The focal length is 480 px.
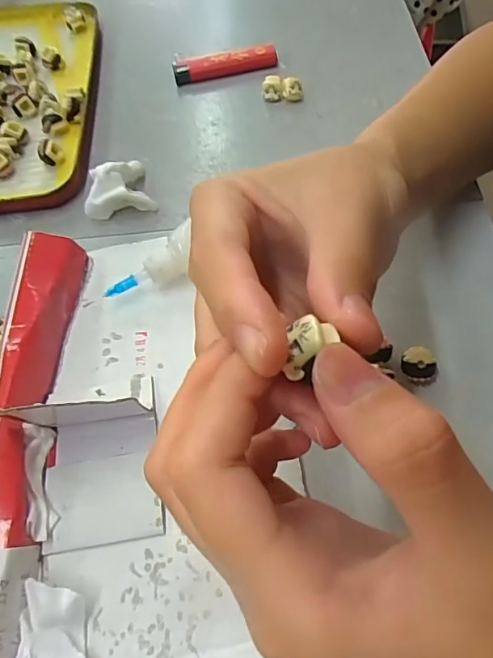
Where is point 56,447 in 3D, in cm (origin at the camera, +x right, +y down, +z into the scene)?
(-9.0, 5.6, 22.6)

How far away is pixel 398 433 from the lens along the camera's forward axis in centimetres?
8.9

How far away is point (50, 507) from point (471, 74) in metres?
0.29

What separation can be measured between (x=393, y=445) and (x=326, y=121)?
0.30 m

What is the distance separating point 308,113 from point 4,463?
0.958ft

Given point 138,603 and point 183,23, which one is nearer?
point 138,603

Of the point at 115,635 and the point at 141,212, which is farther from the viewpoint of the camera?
the point at 141,212

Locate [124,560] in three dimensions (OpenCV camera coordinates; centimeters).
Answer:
(-5.1, 9.7, 19.8)

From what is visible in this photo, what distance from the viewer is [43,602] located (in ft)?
0.58

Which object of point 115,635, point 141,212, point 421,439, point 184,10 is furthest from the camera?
point 184,10

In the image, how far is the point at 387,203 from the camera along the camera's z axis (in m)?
0.15

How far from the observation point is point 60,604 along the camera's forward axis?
6.98 inches

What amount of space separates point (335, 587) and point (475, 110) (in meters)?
0.25

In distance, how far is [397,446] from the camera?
0.09m

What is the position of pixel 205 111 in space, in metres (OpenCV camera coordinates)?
(-0.029, -0.158, 0.357)

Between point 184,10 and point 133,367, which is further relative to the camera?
point 184,10

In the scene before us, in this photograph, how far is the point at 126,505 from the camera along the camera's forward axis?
20.8 cm

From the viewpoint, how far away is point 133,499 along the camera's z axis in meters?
0.21

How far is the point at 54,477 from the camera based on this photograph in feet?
0.71

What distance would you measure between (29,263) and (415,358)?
0.664 ft

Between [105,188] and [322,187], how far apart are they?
0.625 ft

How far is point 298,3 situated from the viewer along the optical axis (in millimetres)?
729

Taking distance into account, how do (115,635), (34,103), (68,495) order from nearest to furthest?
1. (115,635)
2. (68,495)
3. (34,103)
